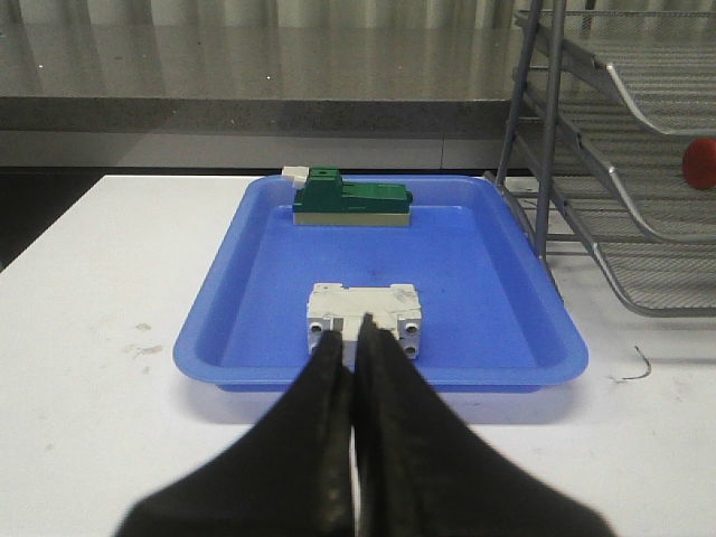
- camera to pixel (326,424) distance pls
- The depth is 8.0 centimeters.
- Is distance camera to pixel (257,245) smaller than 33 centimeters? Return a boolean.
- False
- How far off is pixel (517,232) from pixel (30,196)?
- That's roughly 60.4 centimeters.
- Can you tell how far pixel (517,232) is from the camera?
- I'd estimate 49.2 centimeters.
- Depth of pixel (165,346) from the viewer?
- Its depth is about 39.5 centimeters.
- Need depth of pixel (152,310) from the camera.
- Approximately 43.4 centimeters.
